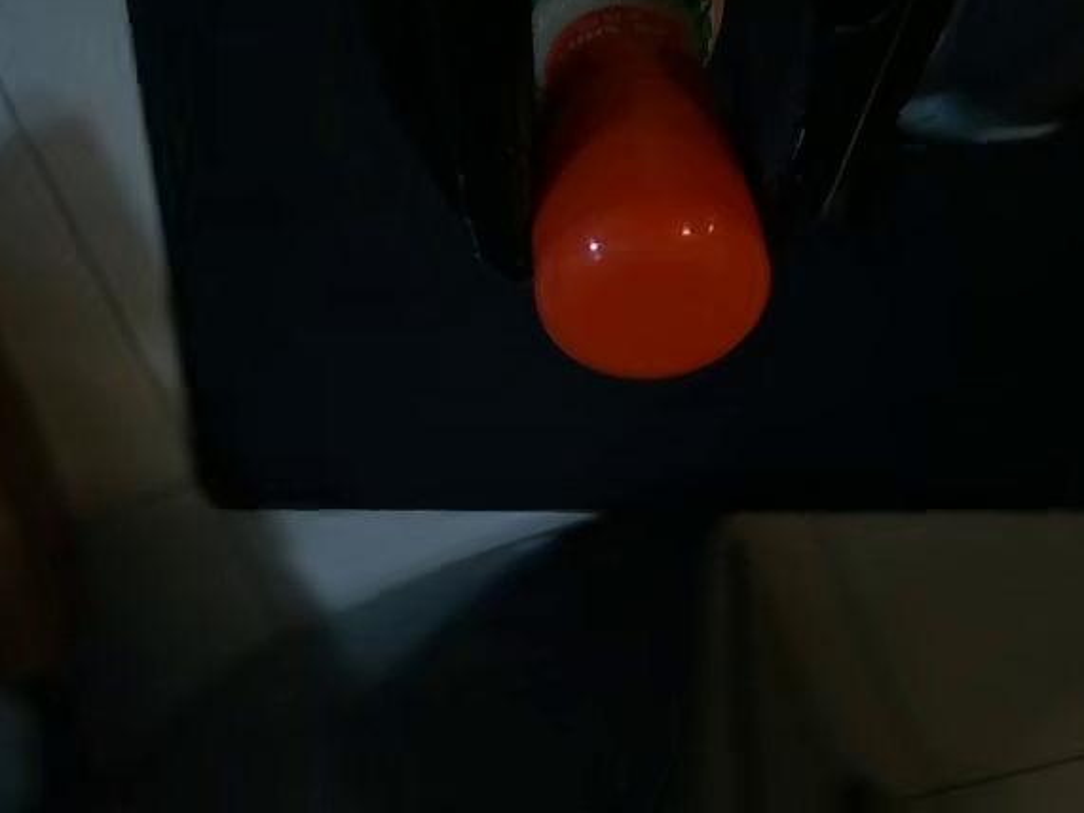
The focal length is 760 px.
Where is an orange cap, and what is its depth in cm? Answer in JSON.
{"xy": [648, 242], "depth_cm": 7.2}
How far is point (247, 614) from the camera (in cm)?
86.3
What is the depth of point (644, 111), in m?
0.084
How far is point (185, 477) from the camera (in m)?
0.847
